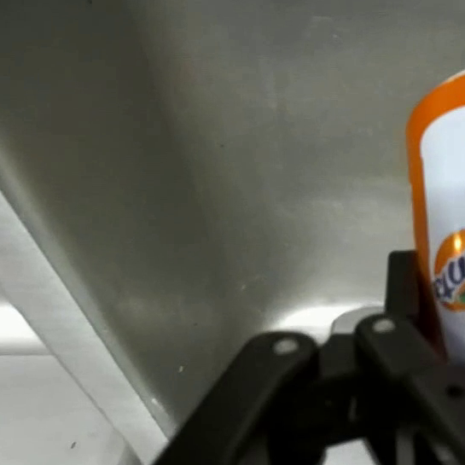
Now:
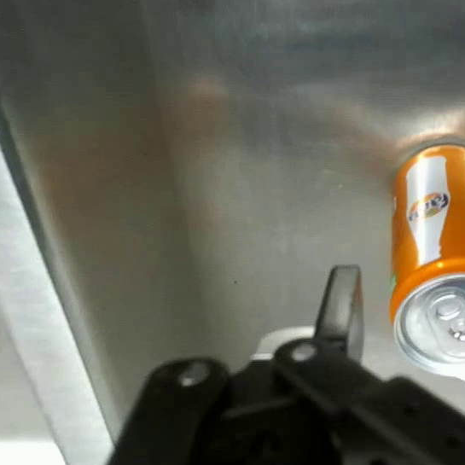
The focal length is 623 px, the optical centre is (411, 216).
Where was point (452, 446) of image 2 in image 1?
on the gripper
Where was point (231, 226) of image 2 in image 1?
[210, 83]
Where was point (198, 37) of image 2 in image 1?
out of view
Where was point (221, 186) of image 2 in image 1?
[193, 36]
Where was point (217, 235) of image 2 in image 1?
[195, 94]
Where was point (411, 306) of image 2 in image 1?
hidden
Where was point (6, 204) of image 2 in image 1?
out of view
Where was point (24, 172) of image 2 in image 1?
out of view
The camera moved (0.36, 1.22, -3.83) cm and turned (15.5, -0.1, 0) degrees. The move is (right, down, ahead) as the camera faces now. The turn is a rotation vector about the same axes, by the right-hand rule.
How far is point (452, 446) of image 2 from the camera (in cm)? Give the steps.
In image 1: it moves with the camera, so can't triangulate
Depth by eye ≈ 8.3 cm
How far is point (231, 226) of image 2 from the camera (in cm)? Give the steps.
In image 1: (210, 83)
Lens distortion: small
With the camera's turn undone = (210, 83) rotated by (-15.5, 0.1, 0) degrees = (215, 254)
Parallax in y = 254 − 226 = 28 px
Pixels from centre = 254 − 216 = 38 px
Depth = (focal length × move down − pixels from centre × move ahead) ÷ parallax = (623 × 1.22 − 38 × (-3.83)) ÷ 28 = (760.06 − (-145.54)) ÷ 28 = 905.6 ÷ 28 = 32.3 cm
